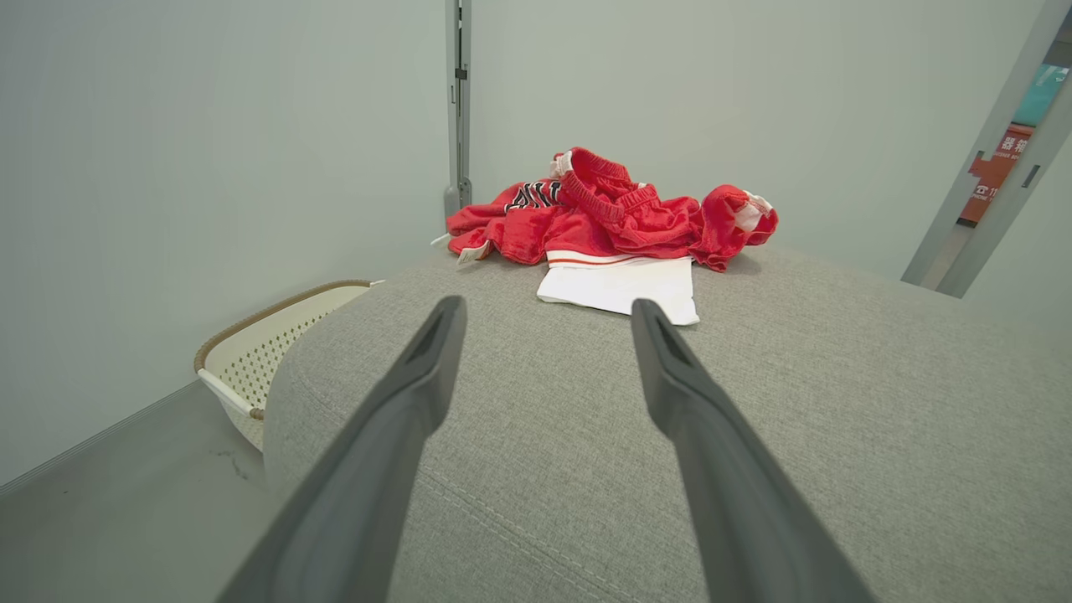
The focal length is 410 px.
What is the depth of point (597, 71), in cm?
81.6
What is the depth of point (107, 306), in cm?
47.5
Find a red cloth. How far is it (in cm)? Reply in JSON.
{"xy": [582, 219], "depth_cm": 39.4}
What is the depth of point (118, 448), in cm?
53.3
